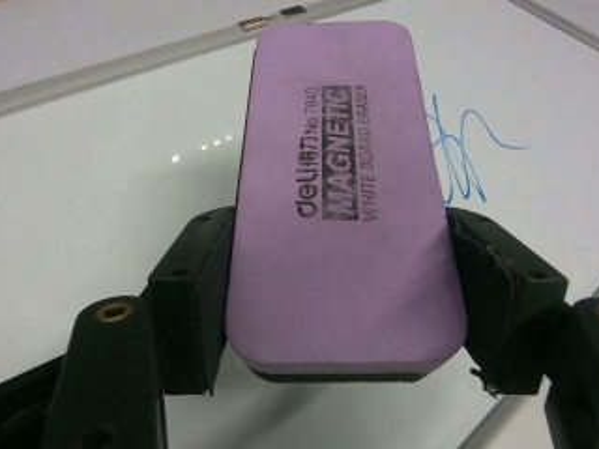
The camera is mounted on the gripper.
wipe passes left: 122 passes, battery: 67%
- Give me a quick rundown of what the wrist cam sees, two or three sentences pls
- A black two-finger gripper is holding a purple deli magnetic whiteboard eraser by its sides. Behind it is a glossy white board with a blue scribble on the right and some small light reflections on the left.
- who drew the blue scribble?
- Can't tell from the photo.
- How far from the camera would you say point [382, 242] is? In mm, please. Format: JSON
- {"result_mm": 89}
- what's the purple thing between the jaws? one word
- Eraser
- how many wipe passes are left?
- There are 122 passes left.
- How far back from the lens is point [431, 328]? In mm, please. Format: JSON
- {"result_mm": 82}
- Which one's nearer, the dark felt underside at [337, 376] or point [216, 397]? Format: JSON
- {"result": "dark felt underside at [337, 376]"}
